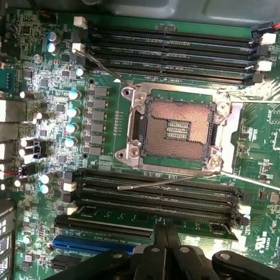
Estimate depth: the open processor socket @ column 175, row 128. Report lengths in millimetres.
201 millimetres
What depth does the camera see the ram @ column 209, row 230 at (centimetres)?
18.6 centimetres
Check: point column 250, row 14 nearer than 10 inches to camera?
Yes
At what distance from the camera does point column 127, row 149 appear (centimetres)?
20.2 centimetres
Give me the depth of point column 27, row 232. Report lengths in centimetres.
22.3 centimetres
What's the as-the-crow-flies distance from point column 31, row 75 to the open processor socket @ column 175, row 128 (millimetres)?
138 millimetres
